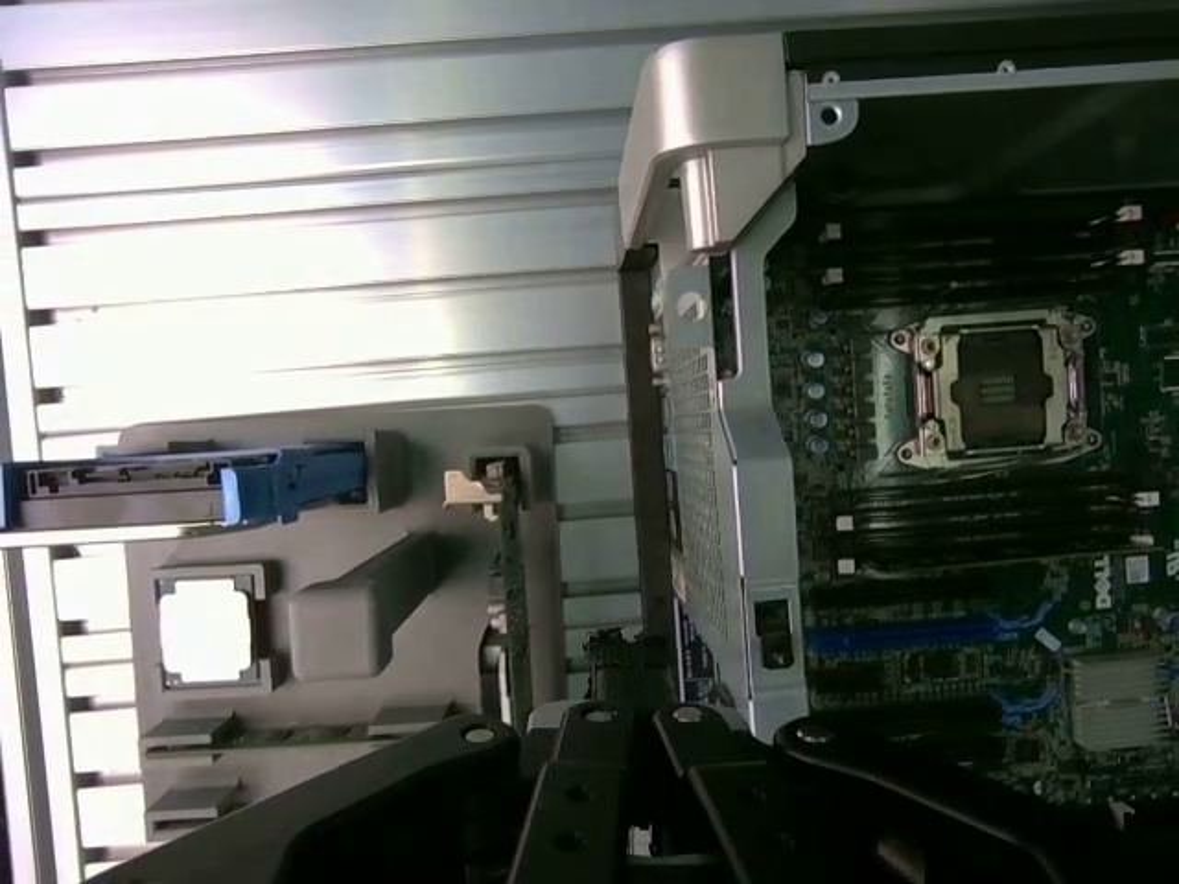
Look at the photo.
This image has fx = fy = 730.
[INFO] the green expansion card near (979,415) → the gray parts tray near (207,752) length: 0.403 meters
